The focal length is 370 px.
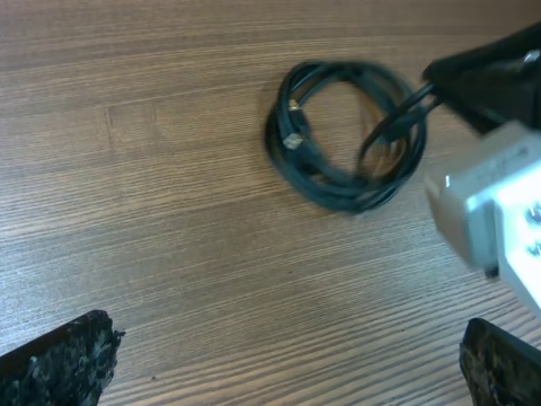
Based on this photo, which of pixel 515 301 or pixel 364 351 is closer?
pixel 364 351

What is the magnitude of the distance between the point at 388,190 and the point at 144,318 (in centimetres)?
24.2

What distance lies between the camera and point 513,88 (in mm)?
146

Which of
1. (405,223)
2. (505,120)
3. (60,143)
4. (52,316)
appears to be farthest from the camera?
(405,223)

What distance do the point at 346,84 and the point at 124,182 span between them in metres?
0.235

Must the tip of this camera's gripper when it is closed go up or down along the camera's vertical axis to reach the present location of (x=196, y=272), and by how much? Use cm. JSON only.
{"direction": "down", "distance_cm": 2.2}

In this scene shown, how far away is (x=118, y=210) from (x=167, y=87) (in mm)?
118

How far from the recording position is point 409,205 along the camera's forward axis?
0.356m

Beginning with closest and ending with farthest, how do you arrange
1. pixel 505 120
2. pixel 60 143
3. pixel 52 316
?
pixel 505 120 → pixel 52 316 → pixel 60 143

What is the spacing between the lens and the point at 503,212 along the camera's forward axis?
0.369 feet

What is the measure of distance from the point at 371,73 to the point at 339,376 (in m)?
0.296

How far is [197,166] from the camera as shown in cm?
32.2

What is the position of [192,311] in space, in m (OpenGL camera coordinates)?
(-0.062, -0.086, -0.294)

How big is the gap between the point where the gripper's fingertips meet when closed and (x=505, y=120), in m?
0.140

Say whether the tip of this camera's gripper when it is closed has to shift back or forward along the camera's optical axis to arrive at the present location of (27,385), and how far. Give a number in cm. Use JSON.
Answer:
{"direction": "back", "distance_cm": 2.7}

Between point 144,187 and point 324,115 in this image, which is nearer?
point 144,187

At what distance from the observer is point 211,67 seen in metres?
0.347

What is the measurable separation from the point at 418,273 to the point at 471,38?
0.979 ft

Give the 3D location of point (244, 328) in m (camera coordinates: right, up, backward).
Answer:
(-0.021, -0.102, -0.299)

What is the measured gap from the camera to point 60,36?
32.5cm

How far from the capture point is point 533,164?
116mm

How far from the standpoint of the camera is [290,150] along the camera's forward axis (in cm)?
33.3

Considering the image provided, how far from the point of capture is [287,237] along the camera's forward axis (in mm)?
324

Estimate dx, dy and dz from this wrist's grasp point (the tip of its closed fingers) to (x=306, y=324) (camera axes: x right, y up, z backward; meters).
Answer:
(0.026, -0.069, -0.214)

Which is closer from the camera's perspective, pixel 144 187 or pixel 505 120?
pixel 505 120

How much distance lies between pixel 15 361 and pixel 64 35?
339 mm

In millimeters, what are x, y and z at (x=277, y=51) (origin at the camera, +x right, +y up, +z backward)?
(8, 152, -366)
